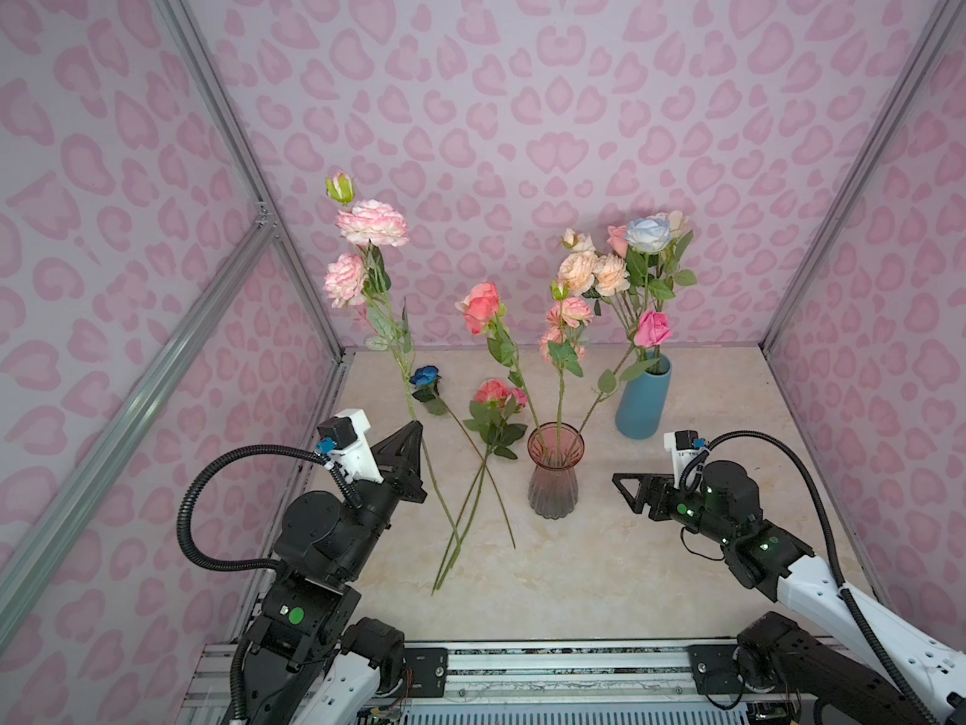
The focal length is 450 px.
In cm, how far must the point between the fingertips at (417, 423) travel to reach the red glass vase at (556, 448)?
29.2
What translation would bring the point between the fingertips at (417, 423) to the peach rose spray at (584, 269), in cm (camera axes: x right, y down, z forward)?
24.5, -24.1, 10.3
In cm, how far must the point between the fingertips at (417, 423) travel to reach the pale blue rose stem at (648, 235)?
46.8
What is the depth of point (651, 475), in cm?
70.0
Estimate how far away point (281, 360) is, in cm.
102.7
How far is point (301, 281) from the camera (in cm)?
107.0
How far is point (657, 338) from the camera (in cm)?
66.0
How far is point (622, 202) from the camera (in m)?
0.97
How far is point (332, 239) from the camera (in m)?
1.02
